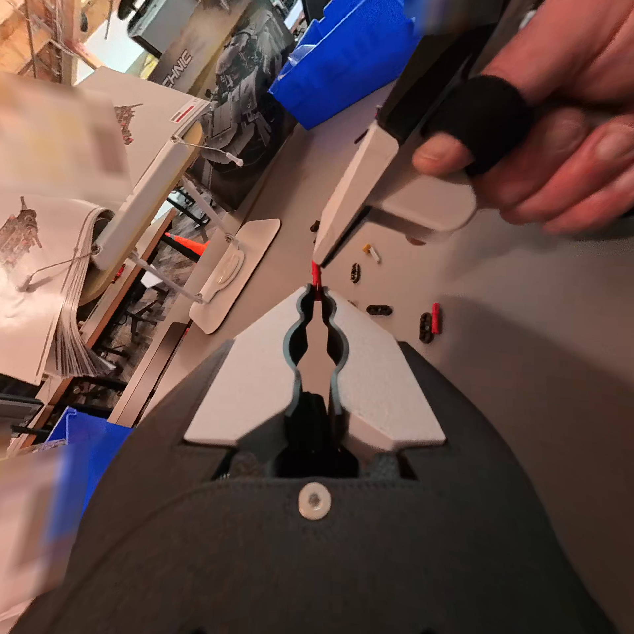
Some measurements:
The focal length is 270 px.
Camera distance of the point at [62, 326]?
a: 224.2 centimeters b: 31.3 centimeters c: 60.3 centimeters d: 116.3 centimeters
b
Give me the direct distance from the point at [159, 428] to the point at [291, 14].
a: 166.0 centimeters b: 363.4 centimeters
b
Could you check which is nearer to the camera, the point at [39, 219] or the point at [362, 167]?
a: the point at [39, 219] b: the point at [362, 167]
b
